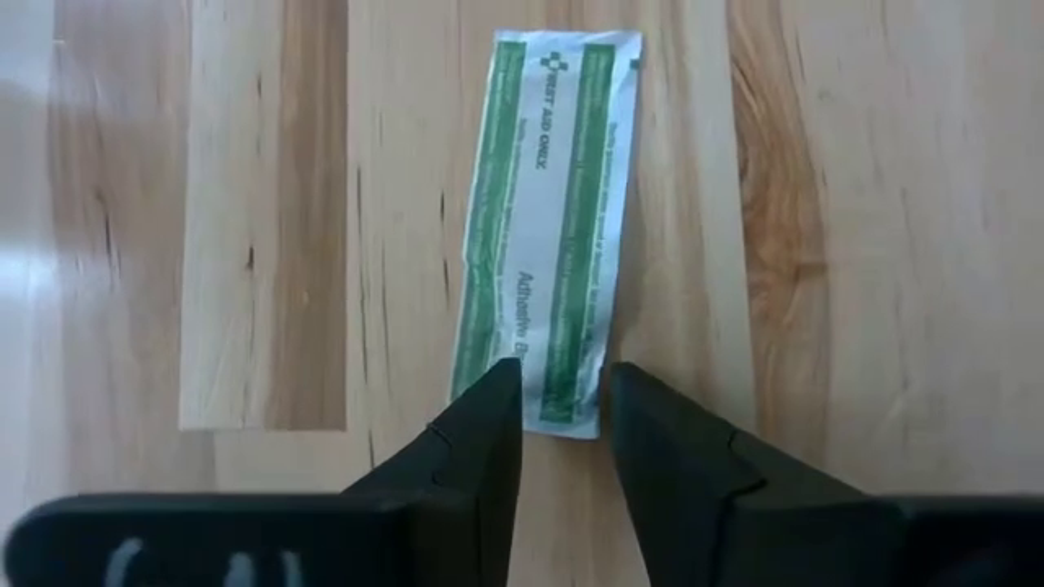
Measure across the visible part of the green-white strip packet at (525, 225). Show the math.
Real span ≈ 3.3 cm
Edge pixels: (468, 219), (619, 236)
Span in the image = sqrt((619 - 468)^2 + (236 - 219)^2) = 152 px
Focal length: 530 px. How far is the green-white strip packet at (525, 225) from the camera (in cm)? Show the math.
Distance = focal length * real span / span in the image = 530 * 3.3 / 152 = 11.5 cm
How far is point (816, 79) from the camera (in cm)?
10.8
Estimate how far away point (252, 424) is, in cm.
12.4
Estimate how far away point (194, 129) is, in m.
0.133
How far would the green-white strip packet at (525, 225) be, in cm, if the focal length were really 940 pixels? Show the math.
Distance = focal length * real span / span in the image = 940 * 3.3 / 152 = 20.4 cm
